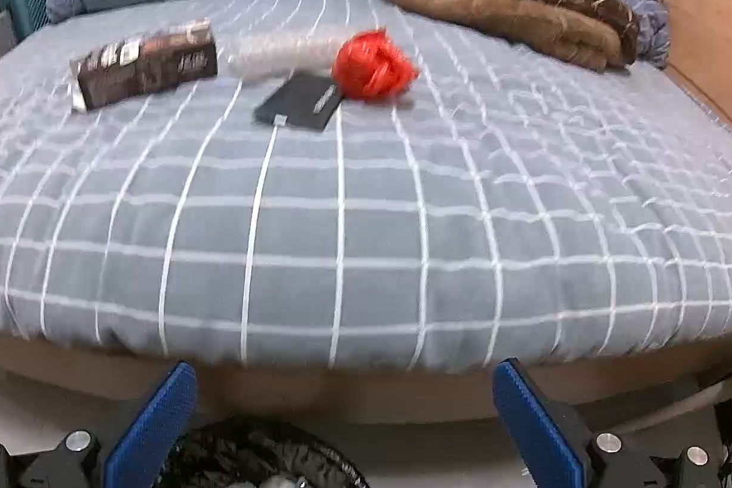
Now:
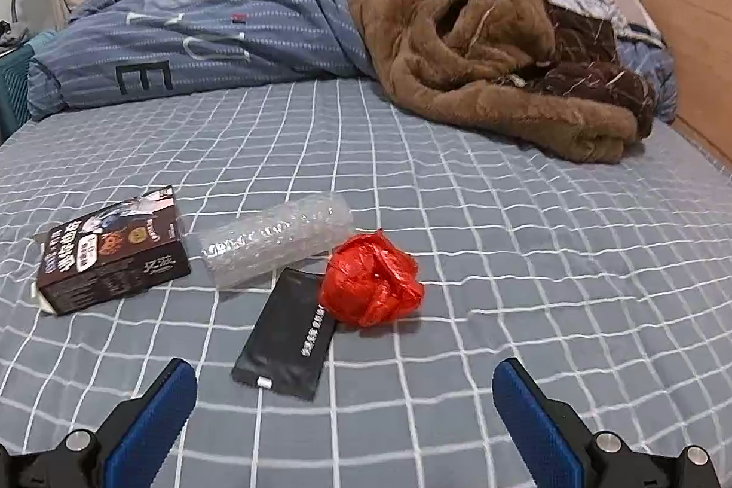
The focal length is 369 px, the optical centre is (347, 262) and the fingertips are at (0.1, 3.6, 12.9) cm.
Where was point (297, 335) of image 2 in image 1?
[309, 100]
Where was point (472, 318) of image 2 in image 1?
[458, 111]
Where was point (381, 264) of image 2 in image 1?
[383, 50]
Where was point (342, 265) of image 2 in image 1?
[351, 49]
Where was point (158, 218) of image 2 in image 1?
[195, 33]
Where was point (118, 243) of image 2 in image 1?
[159, 44]
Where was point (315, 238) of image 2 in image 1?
[328, 47]
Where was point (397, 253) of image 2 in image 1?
[396, 48]
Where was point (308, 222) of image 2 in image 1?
[322, 40]
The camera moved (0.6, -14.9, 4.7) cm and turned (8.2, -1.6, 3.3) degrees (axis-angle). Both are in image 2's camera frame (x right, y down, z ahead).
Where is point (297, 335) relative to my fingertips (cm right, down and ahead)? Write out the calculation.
In image 1: (309, 100)
Lens distortion: too large to triangulate
Depth by eye ≈ 26.9 cm
Right of the camera ≈ -3.8 cm
Down from the camera ≈ 5.5 cm
From the fingertips = (right, down, depth) − fingertips = (-3.8, 5.5, 26.9) − (0.1, 3.6, 12.9) = (-3.9, 1.9, 14.0) cm
Between the fingers? no
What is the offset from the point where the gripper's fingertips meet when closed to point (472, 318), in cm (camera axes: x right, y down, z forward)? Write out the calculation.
In image 1: (458, 111)
Lens distortion: too large to triangulate
Depth by eye ≈ 28.7 cm
Right of the camera ≈ 10.2 cm
Down from the camera ≈ 4.6 cm
From the fingertips = (right, down, depth) − fingertips = (10.2, 4.6, 28.7) − (0.1, 3.6, 12.9) = (10.1, 1.0, 15.8) cm
Between the fingers? no
